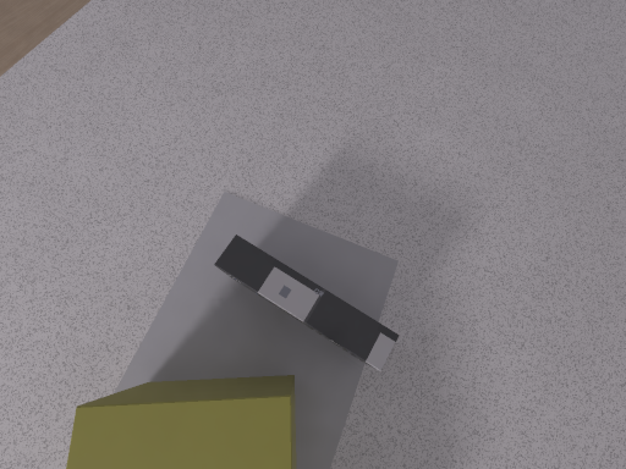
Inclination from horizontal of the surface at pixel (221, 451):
0 degrees
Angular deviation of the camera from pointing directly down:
17 degrees
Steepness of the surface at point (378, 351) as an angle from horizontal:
0 degrees
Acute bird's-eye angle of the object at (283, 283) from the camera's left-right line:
31 degrees
